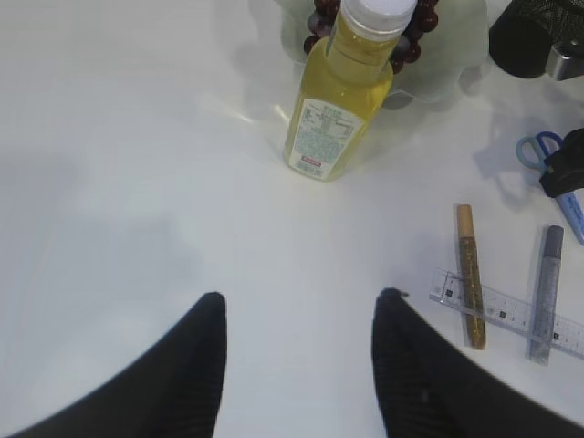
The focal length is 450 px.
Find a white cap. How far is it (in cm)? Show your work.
Location: (378, 20)
Endpoints: (345, 20), (410, 20)
Size in the image = 410 - 345 = 65 px
Actual size ≈ 3.6 cm
Depth = focal length · actual size / size in the image = 450 · 3.6 / 65 = 24.9 cm
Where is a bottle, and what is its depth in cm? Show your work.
Location: (348, 77)
Endpoints: (304, 70), (385, 95)
Size in the image = √((385 - 304)² + (95 - 70)²) = 85 px
Actual size ≈ 5.8 cm
Depth = focal length · actual size / size in the image = 450 · 5.8 / 85 = 30.7 cm
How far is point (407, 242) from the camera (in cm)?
41.7
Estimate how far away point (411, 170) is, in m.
0.443
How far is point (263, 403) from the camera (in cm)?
35.5
